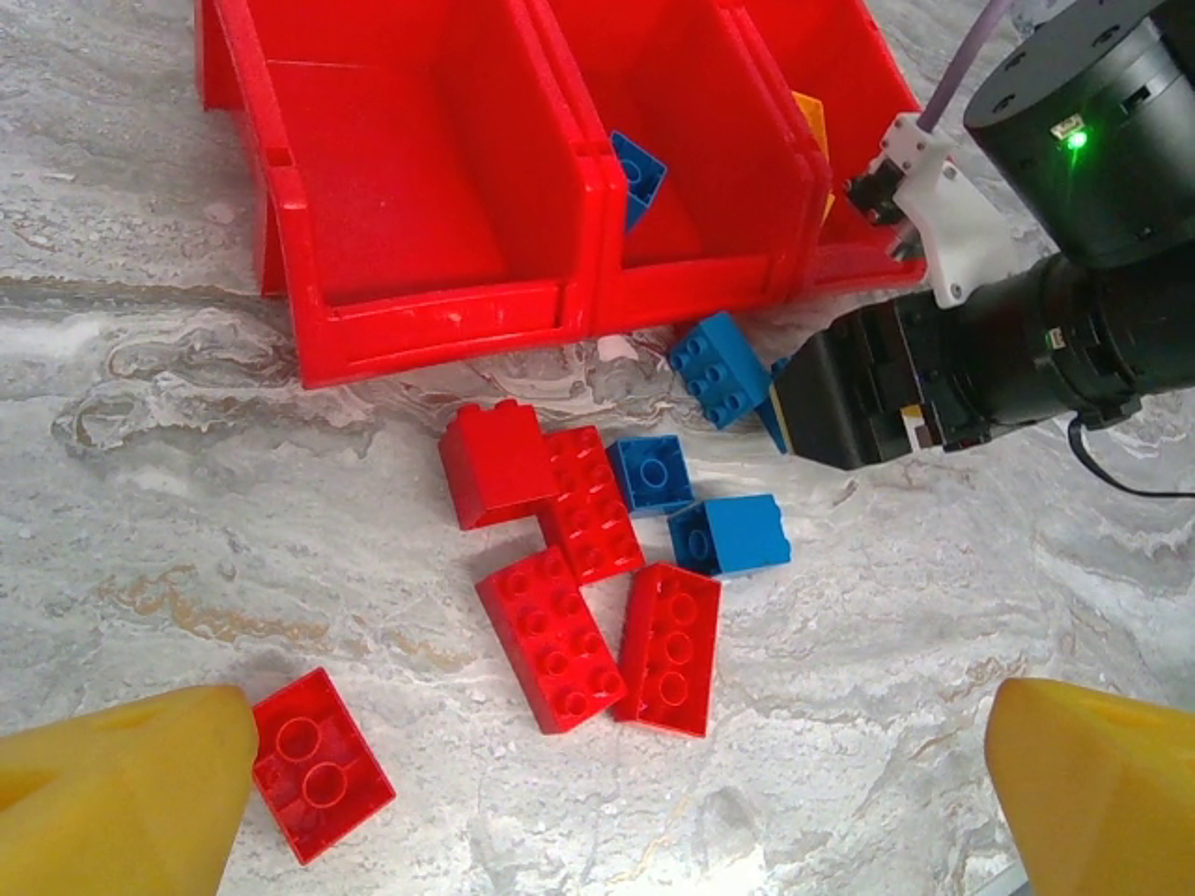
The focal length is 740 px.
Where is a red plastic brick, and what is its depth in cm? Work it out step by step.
Position in the image: (318, 773)
Opposite edges: (272, 697), (349, 831)
Span in pixels = √((349 − 272)² + (831 − 697)²) = 155 px
Actual span ≈ 4.7 cm
Depth = focal length × actual span ÷ span in pixels = 740 × 4.7 ÷ 155 = 22.4 cm
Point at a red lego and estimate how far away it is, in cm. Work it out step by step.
Position in the image: (669, 630)
Opposite edges: (659, 726), (677, 568)
Span in pixels = √((677 − 659)² + (726 − 568)²) = 159 px
Actual span ≈ 6.2 cm
Depth = focal length × actual span ÷ span in pixels = 740 × 6.2 ÷ 159 = 28.9 cm
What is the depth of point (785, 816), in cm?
31.1
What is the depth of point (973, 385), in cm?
28.8
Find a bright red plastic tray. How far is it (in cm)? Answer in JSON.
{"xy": [441, 185], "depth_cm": 34.5}
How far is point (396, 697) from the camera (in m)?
0.260
